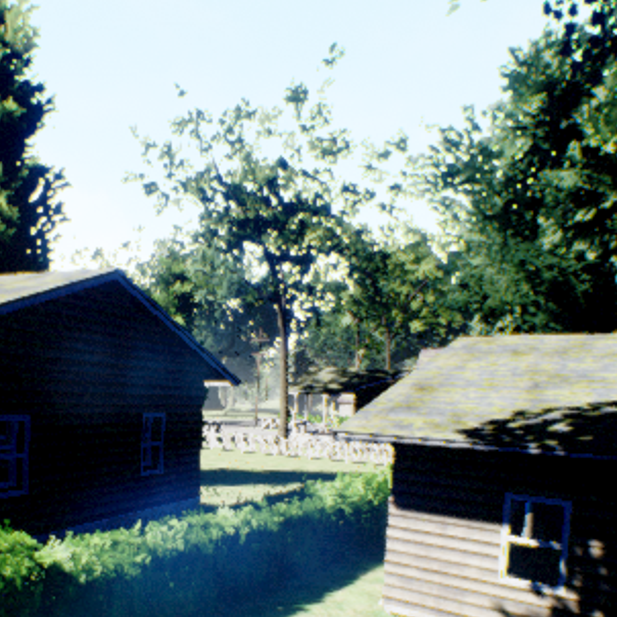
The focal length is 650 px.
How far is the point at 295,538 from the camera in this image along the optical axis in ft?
47.1

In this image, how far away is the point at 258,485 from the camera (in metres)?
29.3

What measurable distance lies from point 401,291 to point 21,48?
51.0 metres

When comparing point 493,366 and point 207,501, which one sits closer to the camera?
point 493,366

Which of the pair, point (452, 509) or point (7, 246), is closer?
point (452, 509)

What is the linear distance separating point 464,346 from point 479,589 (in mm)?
6662

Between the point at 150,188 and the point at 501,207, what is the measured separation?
27.0 meters

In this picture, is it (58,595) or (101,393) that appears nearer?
(58,595)

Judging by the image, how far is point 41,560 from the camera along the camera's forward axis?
7361mm

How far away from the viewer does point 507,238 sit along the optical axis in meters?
27.0

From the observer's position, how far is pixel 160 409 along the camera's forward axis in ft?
54.2

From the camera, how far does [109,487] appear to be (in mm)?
14325

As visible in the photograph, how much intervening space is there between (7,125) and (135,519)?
61.6ft

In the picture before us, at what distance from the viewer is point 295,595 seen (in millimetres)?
13037

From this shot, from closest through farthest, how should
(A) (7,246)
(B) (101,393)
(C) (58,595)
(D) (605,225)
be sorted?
(C) (58,595) → (B) (101,393) → (D) (605,225) → (A) (7,246)

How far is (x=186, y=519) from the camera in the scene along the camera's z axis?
11.7 metres

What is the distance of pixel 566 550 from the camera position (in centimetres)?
1120

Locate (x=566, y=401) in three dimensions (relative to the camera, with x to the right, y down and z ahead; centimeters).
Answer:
(438, 175, 1229)

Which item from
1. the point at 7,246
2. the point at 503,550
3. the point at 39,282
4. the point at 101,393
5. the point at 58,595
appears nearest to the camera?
the point at 58,595

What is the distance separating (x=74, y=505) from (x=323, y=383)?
4282 cm

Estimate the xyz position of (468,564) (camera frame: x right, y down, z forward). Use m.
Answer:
(2.87, 4.69, 11.89)

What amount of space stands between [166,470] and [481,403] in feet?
27.3

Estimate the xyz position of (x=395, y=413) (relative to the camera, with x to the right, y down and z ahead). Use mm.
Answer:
(1567, 2057, 12675)
